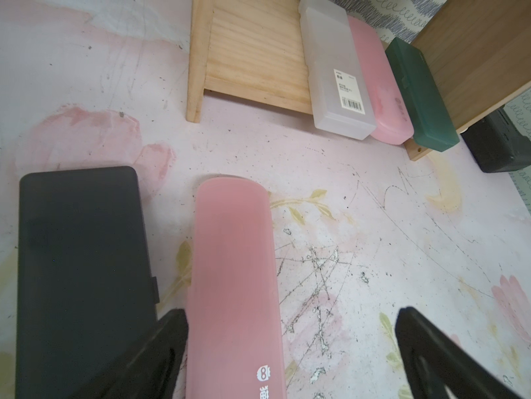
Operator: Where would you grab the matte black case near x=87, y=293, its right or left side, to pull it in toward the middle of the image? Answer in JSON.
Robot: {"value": "right"}
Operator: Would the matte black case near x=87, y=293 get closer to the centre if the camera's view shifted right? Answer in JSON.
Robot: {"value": "no"}
